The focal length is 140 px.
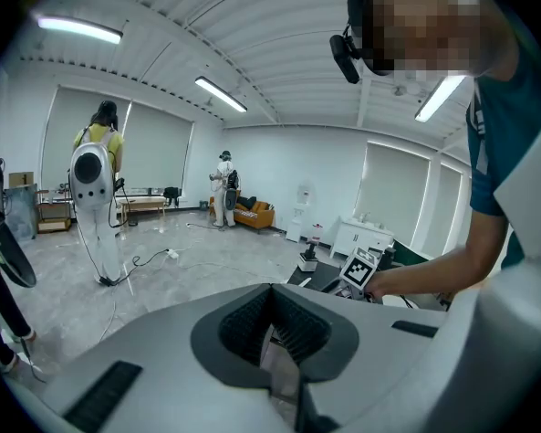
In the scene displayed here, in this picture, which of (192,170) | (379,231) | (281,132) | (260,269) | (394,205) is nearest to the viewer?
(260,269)

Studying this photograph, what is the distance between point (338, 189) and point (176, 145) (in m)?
4.267

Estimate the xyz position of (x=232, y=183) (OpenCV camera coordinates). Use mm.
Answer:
(-823, -714, 2855)

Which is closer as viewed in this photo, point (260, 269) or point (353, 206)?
point (260, 269)

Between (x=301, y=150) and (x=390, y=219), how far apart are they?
262.0 centimetres

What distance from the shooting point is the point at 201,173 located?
3893mm

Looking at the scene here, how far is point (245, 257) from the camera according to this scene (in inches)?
81.67

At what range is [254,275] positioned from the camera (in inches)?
66.00

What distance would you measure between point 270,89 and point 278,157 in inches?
62.77

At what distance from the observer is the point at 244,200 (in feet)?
12.332

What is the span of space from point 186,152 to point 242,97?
215.2 centimetres

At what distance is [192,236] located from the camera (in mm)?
2344

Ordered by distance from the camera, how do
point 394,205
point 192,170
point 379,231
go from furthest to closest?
point 192,170
point 394,205
point 379,231

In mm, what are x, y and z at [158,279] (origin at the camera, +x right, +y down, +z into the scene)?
(-1199, 677, 1165)

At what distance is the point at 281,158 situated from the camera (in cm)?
333.5

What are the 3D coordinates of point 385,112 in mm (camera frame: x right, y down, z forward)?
(2106, -1918, 1701)

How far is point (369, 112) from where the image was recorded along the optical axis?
1914mm

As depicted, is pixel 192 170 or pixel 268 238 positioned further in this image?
pixel 192 170

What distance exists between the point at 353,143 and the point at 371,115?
2.401 feet

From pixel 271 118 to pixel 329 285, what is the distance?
3.550 m

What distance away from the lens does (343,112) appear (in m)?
2.220

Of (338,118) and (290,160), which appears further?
(290,160)

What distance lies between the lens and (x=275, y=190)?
351.8cm
